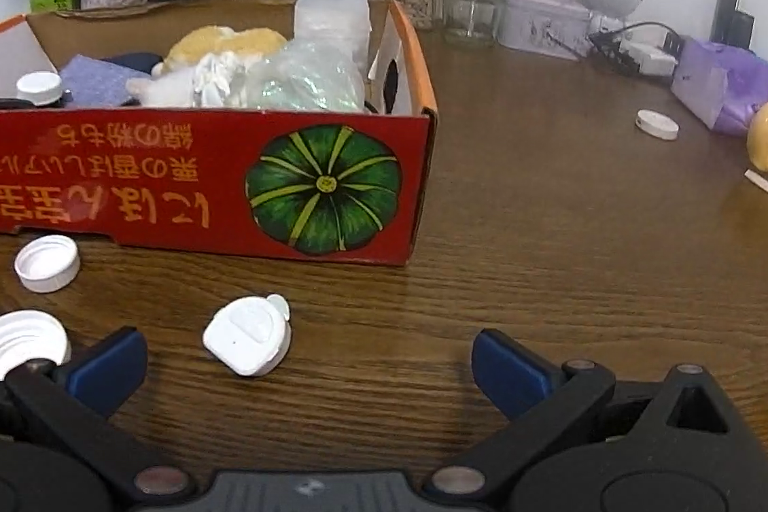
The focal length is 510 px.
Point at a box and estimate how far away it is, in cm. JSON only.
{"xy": [324, 185], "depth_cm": 19.6}
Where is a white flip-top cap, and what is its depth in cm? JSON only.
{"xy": [249, 333], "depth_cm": 17.1}
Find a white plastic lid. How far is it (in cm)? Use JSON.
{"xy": [41, 88], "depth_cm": 27.0}
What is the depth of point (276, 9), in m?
0.374
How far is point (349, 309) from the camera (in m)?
0.201
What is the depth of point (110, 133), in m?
0.188
